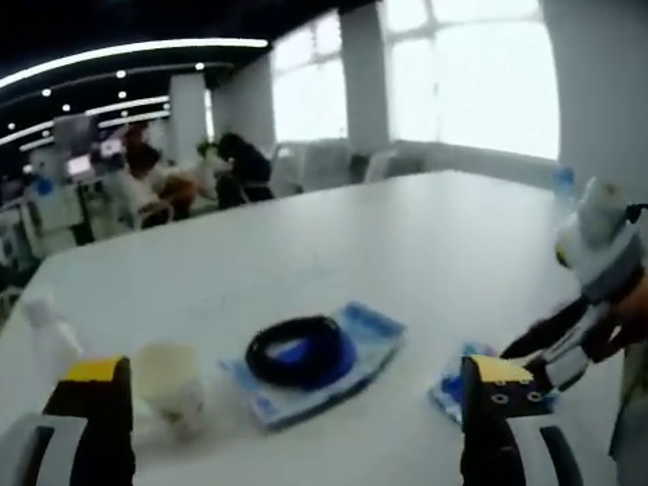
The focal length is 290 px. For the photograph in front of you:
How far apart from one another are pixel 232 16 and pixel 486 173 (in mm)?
3752

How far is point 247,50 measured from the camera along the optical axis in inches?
167.22

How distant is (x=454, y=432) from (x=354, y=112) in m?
3.175

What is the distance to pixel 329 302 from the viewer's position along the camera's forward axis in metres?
0.441

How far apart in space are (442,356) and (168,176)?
7.886 feet

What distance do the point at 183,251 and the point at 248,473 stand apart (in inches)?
22.66

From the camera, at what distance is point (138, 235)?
2.551ft

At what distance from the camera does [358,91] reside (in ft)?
9.186

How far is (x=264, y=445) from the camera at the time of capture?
21.0 cm

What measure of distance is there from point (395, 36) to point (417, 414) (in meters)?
3.036

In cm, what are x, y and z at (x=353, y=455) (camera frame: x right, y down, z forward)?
(3.2, 18.8, 20.1)

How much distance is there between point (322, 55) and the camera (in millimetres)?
3064

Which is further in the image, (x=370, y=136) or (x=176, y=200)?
(x=370, y=136)

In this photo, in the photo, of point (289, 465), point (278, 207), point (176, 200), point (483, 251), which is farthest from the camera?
point (176, 200)

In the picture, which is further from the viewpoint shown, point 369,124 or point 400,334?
point 369,124

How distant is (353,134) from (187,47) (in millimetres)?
3426

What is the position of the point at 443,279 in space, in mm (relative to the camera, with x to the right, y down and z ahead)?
(220, 67, 488)

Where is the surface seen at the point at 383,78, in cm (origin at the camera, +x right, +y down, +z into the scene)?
(63.8, -165.5, 251.3)

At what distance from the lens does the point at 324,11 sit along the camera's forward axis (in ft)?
8.963

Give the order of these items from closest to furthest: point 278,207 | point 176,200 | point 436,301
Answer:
point 436,301
point 278,207
point 176,200

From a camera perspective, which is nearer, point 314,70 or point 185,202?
point 185,202

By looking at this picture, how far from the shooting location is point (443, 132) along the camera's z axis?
2.259m

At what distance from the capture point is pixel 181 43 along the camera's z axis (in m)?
2.689
